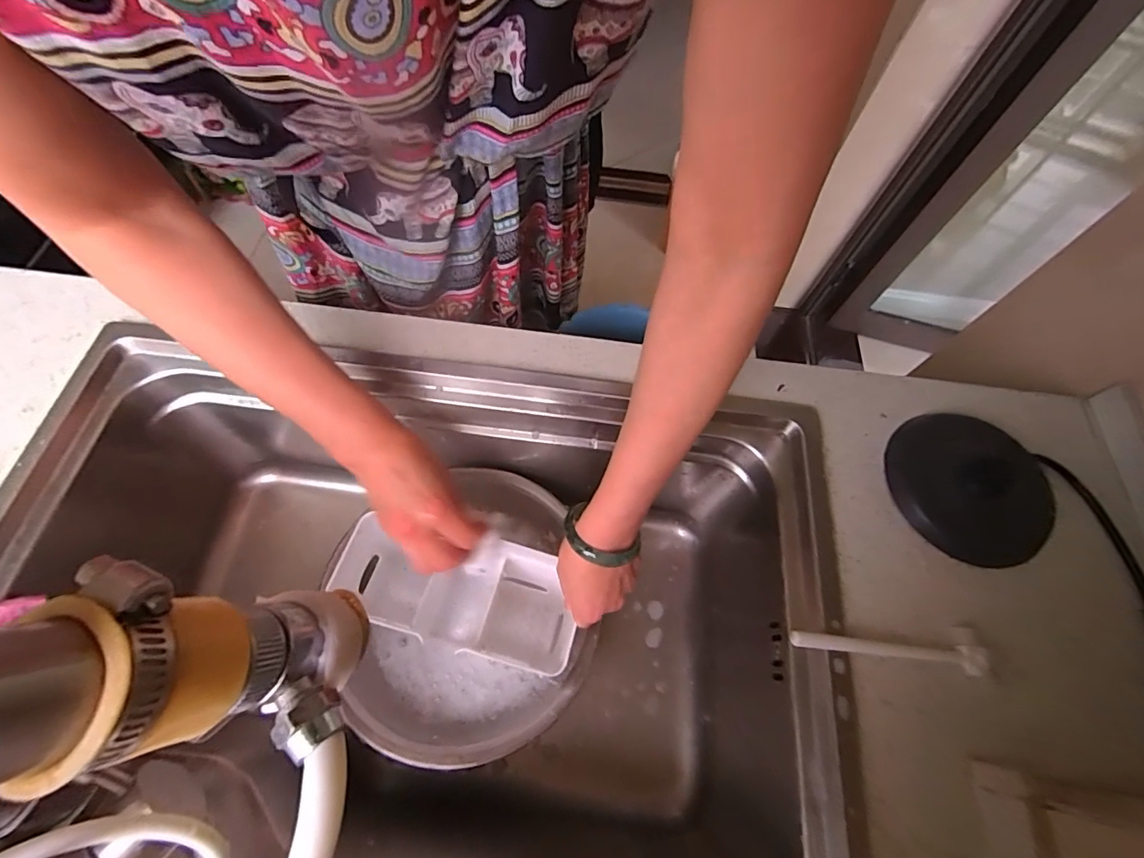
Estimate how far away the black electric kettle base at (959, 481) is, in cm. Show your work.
Edge pixels: (889, 491), (1053, 491)
Physical span ≈ 14.6 cm
Span in the image = 1053 − 889 = 164 px
Focal length ≈ 490 px
Depth = focal length × physical span ÷ span in the image = 490 × 14.6 ÷ 164 = 43.6 cm
